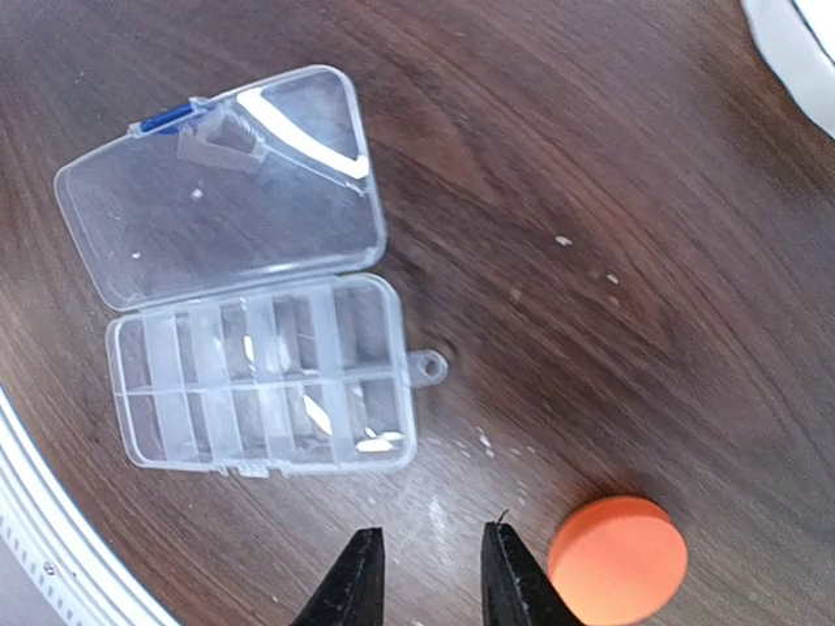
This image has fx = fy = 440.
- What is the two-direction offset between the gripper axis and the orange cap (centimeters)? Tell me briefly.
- It needs 6.6 centimeters to the right and 4.2 centimeters down.
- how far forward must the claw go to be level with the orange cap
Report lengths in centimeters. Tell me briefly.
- Close to 2.1 centimeters.
